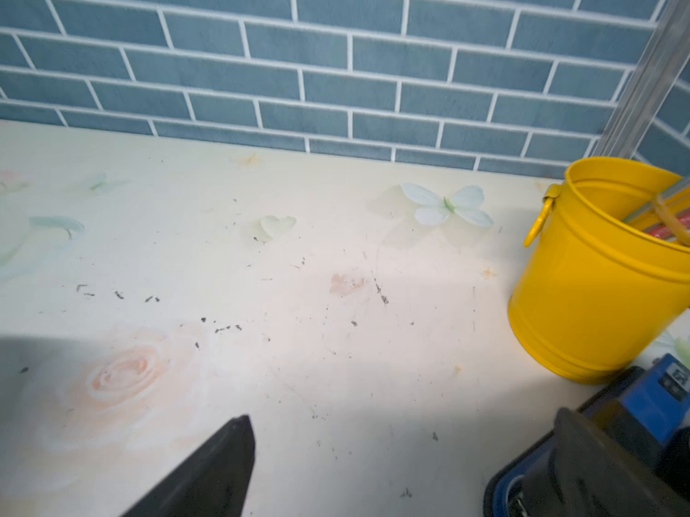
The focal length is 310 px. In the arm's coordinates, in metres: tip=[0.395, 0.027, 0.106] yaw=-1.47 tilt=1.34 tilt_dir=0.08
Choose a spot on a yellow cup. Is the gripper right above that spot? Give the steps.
Yellow cup: at (595, 299)
Spot straight below the gripper: (373, 511)
Offset right in the picture: about 0.126 m
Offset up in the picture: about 0.086 m
Picture right, in the arm's axes = (cos(yaw), sin(yaw)) = (cos(-1.47), sin(-1.47)) = (0.101, -0.995)
Picture up, in the arm's axes = (-sin(yaw), cos(yaw)) = (0.995, 0.101)
Move = offset right * picture right + offset up * picture up = 0.126 * (0.101, -0.995) + 0.086 * (0.995, 0.101) = (0.098, -0.117) m
Goal = tip + move = (0.395, 0.027) + (0.098, -0.117) = (0.493, -0.090) m
Length of the move = sqrt(0.098^2 + (-0.117)^2) = 0.153 m
Lined up (within 0.02 m)? 0.153 >= 0.02, so no
